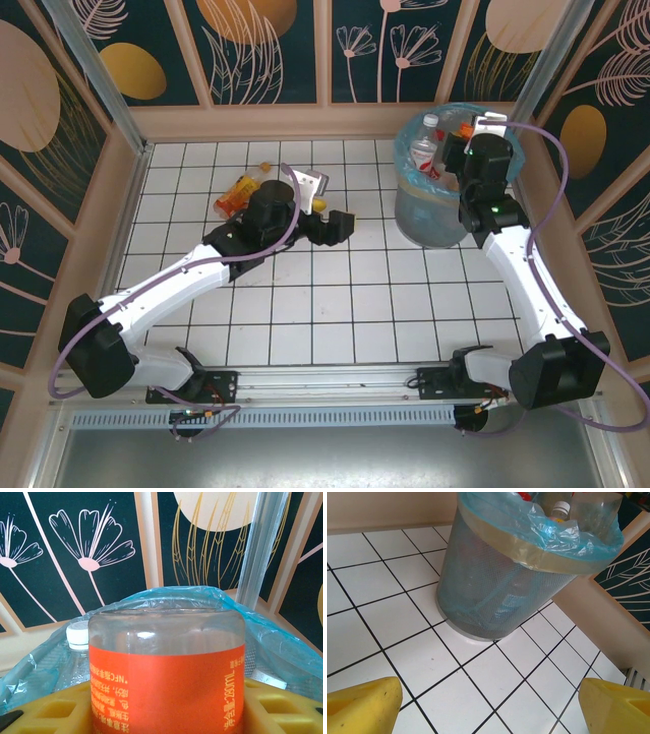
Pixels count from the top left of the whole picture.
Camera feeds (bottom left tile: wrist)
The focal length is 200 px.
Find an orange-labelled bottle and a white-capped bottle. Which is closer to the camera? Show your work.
Orange-labelled bottle: at (166, 663), depth ≈ 5.6 cm
White-capped bottle: at (78, 643), depth ≈ 17.7 cm
Compare the depths: 5.6 < 17.7
Answer: orange-labelled bottle
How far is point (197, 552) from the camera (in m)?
0.46
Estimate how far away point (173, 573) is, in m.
0.48
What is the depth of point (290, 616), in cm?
43.8
